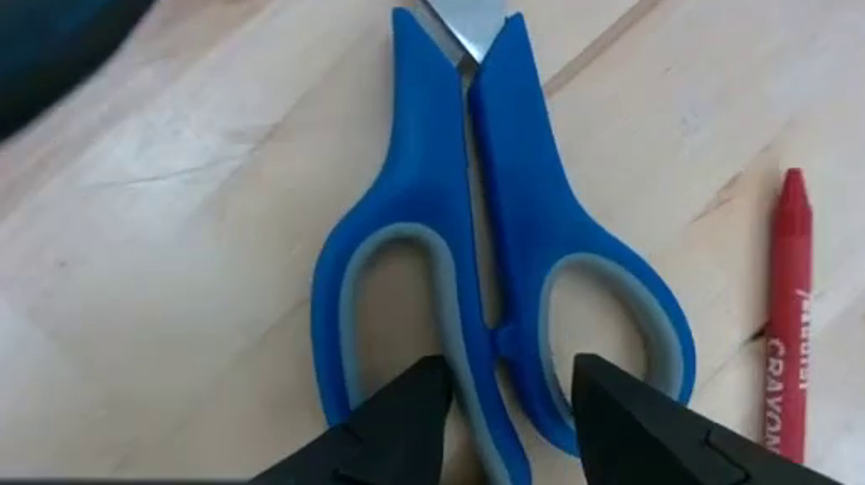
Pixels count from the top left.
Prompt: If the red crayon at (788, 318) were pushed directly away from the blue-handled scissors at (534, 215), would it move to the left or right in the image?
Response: Right.

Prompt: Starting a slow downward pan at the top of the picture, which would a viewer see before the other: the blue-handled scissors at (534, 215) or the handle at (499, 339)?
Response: The blue-handled scissors.

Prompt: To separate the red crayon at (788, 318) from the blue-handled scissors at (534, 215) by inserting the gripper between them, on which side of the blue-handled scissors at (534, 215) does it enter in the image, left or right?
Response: Right.

